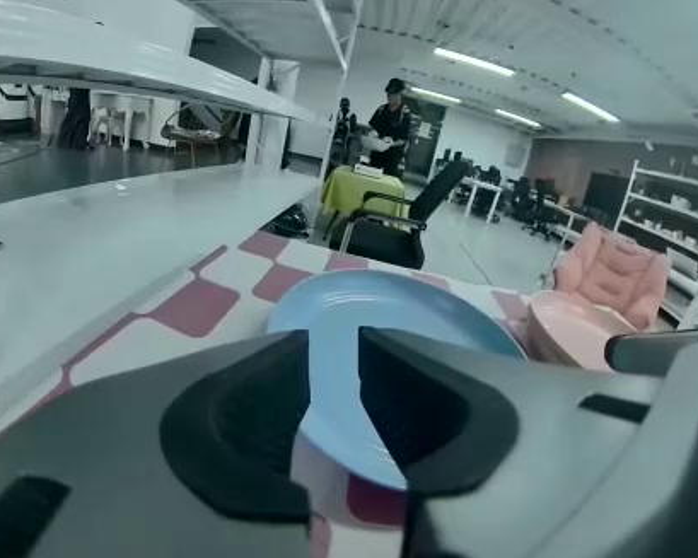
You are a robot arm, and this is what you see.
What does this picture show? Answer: A gripper's two dark jaws reach over dishes on a checked tablecloth, with a large room of chairs, tables, shelves and people in the background.
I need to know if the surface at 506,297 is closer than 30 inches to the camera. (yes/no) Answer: Yes.
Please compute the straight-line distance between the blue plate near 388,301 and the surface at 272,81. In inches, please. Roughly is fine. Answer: 76 inches.
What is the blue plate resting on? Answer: A pink and white checked cloth
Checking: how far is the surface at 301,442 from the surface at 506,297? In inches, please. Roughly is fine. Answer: 15 inches.
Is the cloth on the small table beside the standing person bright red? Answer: No, that cloth is yellow-green.
